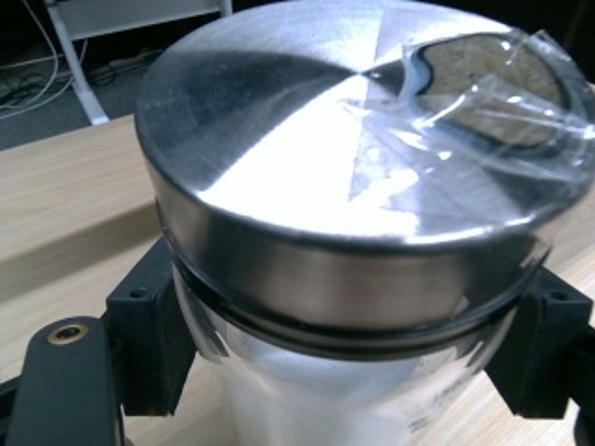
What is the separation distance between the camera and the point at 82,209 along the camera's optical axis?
1.112 ft

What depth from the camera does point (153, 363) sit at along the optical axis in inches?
2.89

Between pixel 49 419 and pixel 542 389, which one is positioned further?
pixel 542 389

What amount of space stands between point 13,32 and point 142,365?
2226 mm

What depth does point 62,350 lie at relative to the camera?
0.06m

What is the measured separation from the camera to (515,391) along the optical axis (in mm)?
78

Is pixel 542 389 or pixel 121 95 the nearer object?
pixel 542 389

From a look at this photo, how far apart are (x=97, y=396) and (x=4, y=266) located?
12.00 inches

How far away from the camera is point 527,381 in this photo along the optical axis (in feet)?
0.25

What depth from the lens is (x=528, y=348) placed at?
7.4 cm

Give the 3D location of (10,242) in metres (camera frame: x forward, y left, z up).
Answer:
(0.310, 0.224, -0.015)

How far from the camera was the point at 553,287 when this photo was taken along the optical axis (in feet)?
0.25

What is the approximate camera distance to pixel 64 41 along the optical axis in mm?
1611

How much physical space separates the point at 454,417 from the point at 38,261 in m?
0.30

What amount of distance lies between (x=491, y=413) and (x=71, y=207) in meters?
0.34

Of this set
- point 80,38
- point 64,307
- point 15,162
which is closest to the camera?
point 64,307

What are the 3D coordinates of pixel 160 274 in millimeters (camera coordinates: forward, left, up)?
(79, 27, -10)
